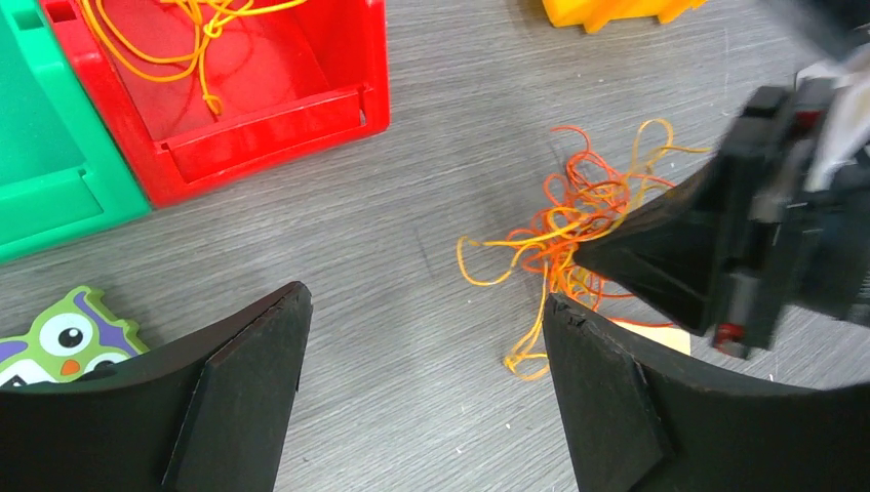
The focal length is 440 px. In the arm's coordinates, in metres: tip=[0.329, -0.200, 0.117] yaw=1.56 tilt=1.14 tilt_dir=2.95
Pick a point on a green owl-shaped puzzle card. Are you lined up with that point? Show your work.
Green owl-shaped puzzle card: pixel (80, 340)
Where the gripper would land, going straight down: (358, 322)
Error right in the image ≈ -0.120 m
Error up in the image ≈ -0.012 m
Image right, in the arm's axes = (cos(yaw), sin(yaw)) = (cos(1.56), sin(1.56)) = (0.011, 1.000)
Image up, in the arm's axes = (-sin(yaw), cos(yaw)) = (-1.000, 0.011)
Move = error right × image right + error up × image up = -0.120 × (0.011, 1.000) + (-0.012) × (-1.000, 0.011) = (0.011, -0.120) m
Goal = tip + move = (0.329, -0.200) + (0.011, -0.120) = (0.340, -0.320) m
Distance to move = √(0.011² + (-0.120)²) = 0.121 m
Lined up (within 0.02 m)? 0.121 ≥ 0.02, so no
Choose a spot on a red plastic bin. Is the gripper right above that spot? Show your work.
Red plastic bin: pixel (298, 58)
Where the gripper would land, going straight down: (358, 322)
Error right in the image ≈ -0.044 m
Error up in the image ≈ 0.148 m
Image right, in the arm's axes = (cos(yaw), sin(yaw)) = (cos(1.56), sin(1.56)) = (0.011, 1.000)
Image up, in the arm's axes = (-sin(yaw), cos(yaw)) = (-1.000, 0.011)
Move = error right × image right + error up × image up = -0.044 × (0.011, 1.000) + 0.148 × (-1.000, 0.011) = (-0.148, -0.042) m
Goal = tip + move = (0.329, -0.200) + (-0.148, -0.042) = (0.181, -0.242) m
Distance to move = √((-0.148)² + (-0.042)²) = 0.154 m
Lined up (within 0.02 m)? 0.154 ≥ 0.02, so no
